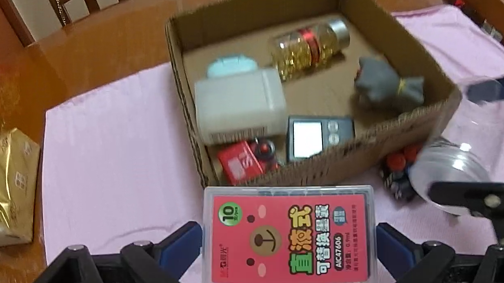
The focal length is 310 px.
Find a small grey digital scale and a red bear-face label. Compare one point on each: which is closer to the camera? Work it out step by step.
Small grey digital scale: at (318, 139), depth ≈ 29.7 cm
Red bear-face label: at (287, 239), depth ≈ 13.8 cm
Depths: 13.8 < 29.7
Answer: red bear-face label
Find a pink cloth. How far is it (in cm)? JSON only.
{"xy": [121, 165], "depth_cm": 30.2}
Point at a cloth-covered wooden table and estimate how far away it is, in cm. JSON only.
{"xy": [101, 43], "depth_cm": 41.2}
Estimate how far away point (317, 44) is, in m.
0.322
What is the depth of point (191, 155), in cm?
31.0
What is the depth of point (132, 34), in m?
0.420
